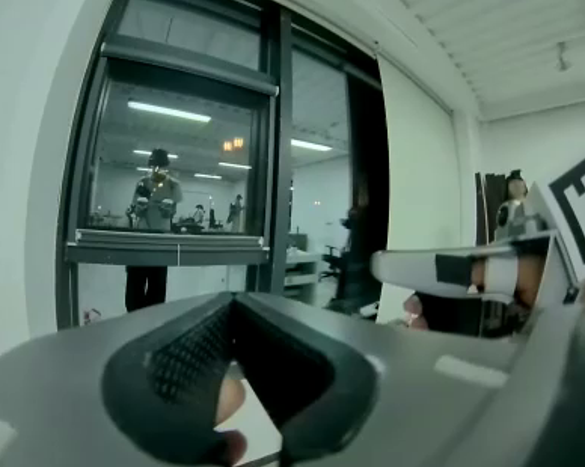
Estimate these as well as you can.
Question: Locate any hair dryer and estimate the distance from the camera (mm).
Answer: I'd need a view that shows the hair dryer, and this one doesn't.

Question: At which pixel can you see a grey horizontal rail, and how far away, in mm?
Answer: 171,243, 747 mm

